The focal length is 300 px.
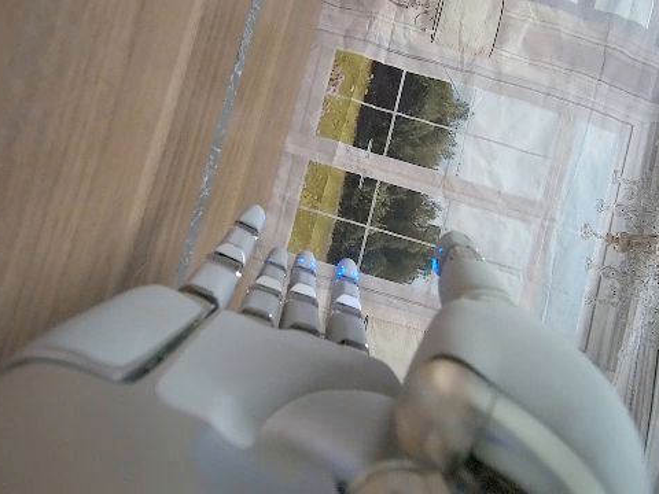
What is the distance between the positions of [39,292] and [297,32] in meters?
0.415

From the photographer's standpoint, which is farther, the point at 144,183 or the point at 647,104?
the point at 647,104

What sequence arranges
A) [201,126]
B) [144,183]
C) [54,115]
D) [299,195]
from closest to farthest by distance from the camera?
[54,115] < [144,183] < [201,126] < [299,195]

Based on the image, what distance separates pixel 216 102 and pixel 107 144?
4.52 inches

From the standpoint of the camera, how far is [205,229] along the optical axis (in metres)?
0.284

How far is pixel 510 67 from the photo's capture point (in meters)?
0.544

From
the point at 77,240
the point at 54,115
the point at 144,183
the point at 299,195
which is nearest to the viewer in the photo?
the point at 54,115

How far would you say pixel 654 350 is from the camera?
52.4cm

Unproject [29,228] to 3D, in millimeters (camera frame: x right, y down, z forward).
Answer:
(-115, -6, 120)

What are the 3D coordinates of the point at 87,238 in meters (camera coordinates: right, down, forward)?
(-0.115, -0.004, 0.149)

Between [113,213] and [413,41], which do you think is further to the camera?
[413,41]

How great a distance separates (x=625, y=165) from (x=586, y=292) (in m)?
0.228

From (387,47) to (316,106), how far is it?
162mm

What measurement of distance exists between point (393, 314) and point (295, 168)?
0.287 meters

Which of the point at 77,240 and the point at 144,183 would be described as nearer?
the point at 77,240

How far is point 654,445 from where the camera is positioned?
512mm

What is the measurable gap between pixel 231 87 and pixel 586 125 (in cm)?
61.5

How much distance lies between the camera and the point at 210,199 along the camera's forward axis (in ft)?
0.922

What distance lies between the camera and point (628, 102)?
54.9cm

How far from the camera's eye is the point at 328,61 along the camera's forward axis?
54.1 centimetres

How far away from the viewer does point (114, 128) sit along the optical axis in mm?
150

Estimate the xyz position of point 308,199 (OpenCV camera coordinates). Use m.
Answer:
(-0.036, -0.074, 0.527)

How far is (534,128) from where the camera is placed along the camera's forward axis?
0.539 metres
